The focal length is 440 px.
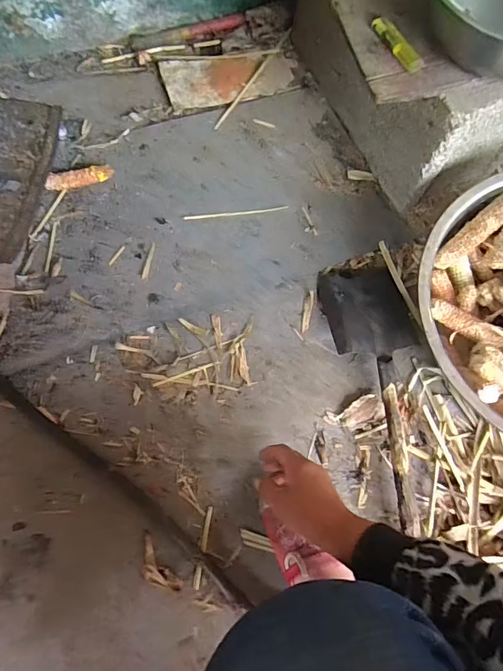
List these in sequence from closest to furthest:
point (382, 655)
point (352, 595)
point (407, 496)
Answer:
1. point (382, 655)
2. point (352, 595)
3. point (407, 496)

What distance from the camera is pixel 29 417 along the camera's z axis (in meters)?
0.579

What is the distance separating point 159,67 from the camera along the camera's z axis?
790mm

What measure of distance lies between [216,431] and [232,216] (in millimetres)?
325

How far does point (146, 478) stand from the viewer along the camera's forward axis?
570 mm

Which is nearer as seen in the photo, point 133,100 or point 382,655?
point 382,655

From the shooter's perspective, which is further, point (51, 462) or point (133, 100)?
point (133, 100)

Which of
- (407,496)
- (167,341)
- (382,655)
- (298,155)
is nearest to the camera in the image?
(382,655)

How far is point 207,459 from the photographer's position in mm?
581

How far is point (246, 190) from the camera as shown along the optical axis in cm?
70.3

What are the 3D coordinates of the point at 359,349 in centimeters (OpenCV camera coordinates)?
(14.7, 1.9, 59.8)

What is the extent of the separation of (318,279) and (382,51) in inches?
11.61

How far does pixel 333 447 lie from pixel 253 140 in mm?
513

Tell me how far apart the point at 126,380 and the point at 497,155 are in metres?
0.648

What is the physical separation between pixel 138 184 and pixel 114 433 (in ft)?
1.263

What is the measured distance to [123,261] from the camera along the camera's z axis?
65.1 cm

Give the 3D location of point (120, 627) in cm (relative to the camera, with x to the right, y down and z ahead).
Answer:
(-15.5, 34.7, 52.3)

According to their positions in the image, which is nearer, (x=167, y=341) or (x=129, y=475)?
(x=129, y=475)

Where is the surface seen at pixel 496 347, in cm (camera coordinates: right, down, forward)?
(31.0, 1.6, 55.8)

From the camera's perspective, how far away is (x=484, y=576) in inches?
13.32

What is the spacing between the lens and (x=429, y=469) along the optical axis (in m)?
0.600

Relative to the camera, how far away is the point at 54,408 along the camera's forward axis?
1.919ft

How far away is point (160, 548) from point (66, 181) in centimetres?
54.9
